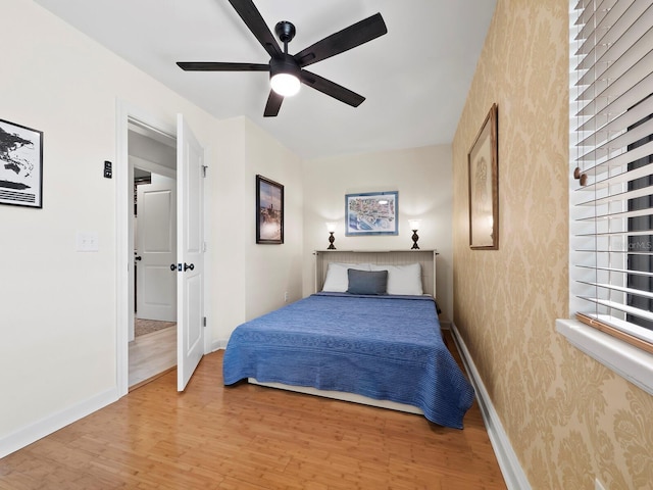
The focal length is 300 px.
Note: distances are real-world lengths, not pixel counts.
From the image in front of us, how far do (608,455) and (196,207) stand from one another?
2.89 meters

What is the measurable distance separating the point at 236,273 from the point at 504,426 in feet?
8.36

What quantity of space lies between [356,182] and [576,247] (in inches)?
141

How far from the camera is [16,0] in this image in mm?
1653

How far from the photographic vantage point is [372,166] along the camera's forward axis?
4.27 metres

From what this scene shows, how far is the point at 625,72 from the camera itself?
70 centimetres

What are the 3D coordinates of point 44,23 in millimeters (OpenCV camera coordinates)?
(-1680, -1316, 1773)

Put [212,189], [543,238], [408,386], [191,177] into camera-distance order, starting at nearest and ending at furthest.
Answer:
[543,238] < [408,386] < [191,177] < [212,189]

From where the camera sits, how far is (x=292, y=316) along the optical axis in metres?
2.56

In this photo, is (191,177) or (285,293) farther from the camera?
(285,293)

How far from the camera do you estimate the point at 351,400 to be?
2072mm

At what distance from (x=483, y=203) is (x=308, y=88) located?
1713mm

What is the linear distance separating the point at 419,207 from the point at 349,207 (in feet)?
3.21

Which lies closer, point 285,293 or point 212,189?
point 212,189

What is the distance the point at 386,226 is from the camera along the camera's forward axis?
4184 millimetres

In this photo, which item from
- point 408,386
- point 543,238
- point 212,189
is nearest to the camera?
point 543,238

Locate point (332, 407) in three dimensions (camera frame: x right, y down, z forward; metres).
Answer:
(0.04, 1.10, 2.01)

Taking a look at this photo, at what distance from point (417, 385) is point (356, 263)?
2.38m

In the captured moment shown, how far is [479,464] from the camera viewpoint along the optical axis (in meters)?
1.47

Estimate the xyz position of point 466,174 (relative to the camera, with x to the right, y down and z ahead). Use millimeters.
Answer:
(1312, -663, 2785)

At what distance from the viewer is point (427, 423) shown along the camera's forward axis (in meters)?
1.82

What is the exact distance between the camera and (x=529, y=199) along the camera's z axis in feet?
4.02

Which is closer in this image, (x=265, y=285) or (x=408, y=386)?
(x=408, y=386)
